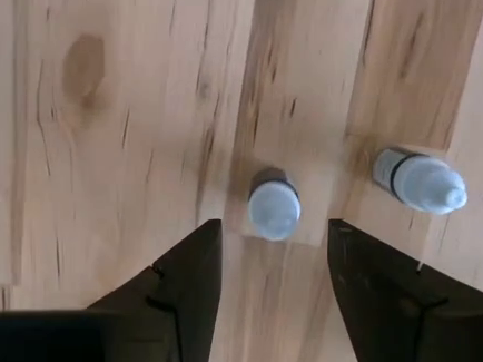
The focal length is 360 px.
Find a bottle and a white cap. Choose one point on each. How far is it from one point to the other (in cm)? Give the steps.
Bottle: pixel (410, 174), depth ≈ 11.9 cm
White cap: pixel (274, 202), depth ≈ 11.8 cm
Difference in the image plane ≈ 4.6 cm
Depth difference = 11.9 - 11.8 = 0.1 cm
Total distance = √(difference in the image plane² + depth difference²) = √(4.6² + 0.1²) = 4.6 cm
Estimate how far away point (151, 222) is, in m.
0.16
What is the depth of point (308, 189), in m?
0.15
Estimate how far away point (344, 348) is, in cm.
16.3
